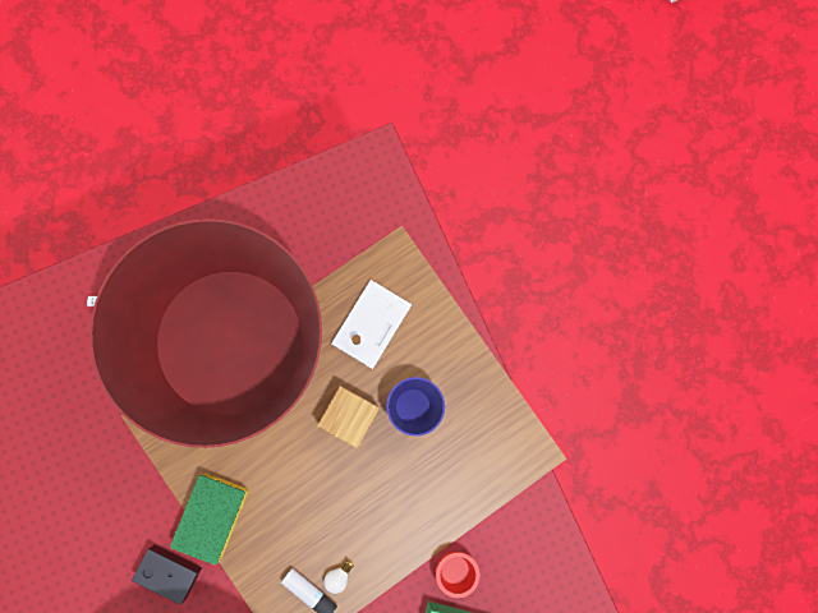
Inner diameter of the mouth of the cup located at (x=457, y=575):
4.2 cm
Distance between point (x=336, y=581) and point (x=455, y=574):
14.4 cm
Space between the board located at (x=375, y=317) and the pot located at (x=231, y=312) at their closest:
3.0 cm
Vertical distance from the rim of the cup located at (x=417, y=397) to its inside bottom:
5.9 cm
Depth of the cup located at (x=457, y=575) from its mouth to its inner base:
3.3 cm
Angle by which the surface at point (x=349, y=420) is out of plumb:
90 degrees
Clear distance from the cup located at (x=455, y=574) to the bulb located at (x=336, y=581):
9.7 cm
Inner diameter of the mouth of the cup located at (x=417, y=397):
6.3 cm
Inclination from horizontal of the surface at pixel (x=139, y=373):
77 degrees
